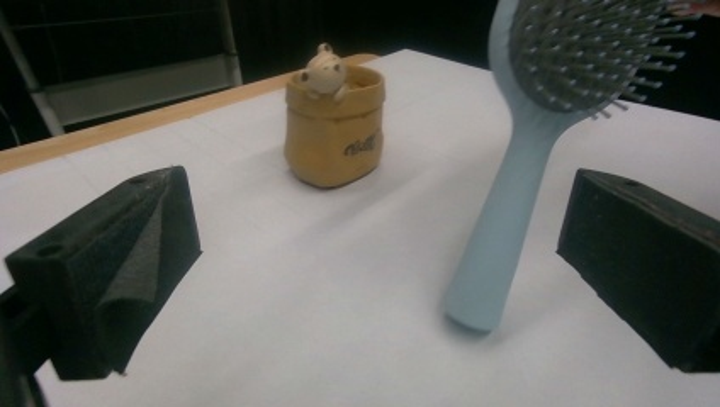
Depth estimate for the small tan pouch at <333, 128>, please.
Its depth is about 26.7 cm.
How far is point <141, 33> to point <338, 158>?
I get 161.9 cm.
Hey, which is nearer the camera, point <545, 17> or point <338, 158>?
Point <545, 17> is nearer.
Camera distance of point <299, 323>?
I'd say 19.6 cm.
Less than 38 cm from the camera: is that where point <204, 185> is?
Yes.
